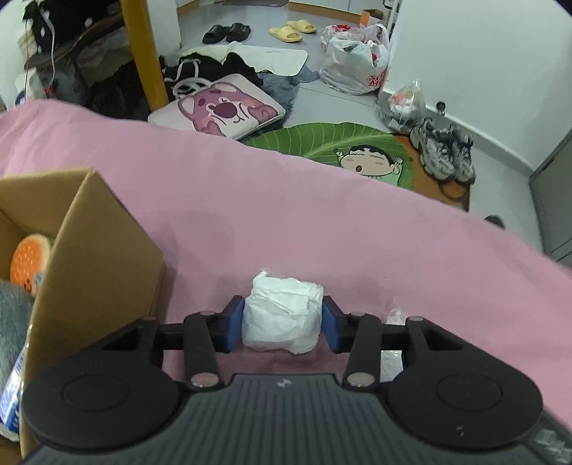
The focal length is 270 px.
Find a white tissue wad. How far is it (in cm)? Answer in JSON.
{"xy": [282, 309], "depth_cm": 13.4}
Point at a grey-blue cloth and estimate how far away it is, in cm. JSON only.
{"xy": [281, 88], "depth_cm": 97.0}
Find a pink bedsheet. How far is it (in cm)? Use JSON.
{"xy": [227, 210], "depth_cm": 18.5}
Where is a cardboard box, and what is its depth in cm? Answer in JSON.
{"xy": [104, 273], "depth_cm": 9.5}
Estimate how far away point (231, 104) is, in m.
0.77
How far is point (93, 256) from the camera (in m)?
0.09
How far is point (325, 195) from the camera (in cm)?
19.5
